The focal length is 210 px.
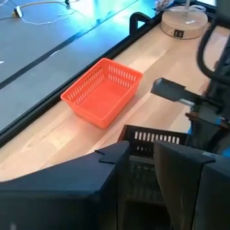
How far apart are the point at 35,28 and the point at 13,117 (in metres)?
1.24

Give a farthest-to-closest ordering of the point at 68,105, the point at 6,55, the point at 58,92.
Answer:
1. the point at 6,55
2. the point at 58,92
3. the point at 68,105

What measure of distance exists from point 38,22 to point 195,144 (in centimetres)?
260.7

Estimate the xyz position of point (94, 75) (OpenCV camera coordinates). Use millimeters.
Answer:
(-49, -94, 490)

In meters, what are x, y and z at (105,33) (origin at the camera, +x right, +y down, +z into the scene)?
(-0.106, -0.881, 2.245)

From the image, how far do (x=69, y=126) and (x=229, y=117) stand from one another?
32.1 cm

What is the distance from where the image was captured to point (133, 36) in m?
0.63

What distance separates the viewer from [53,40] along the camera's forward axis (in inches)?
85.66

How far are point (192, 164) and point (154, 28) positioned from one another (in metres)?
0.68

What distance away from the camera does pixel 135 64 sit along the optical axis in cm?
57.0

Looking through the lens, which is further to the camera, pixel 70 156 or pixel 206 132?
pixel 70 156

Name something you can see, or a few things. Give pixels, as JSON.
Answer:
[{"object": "black basket", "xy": [148, 138]}]

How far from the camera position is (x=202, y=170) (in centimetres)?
6.1

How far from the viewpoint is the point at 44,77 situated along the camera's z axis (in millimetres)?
1833

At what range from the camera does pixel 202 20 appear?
0.63 metres

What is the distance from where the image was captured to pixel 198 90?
500 millimetres

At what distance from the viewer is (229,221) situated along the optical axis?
0.05m

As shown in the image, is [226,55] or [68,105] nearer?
[226,55]
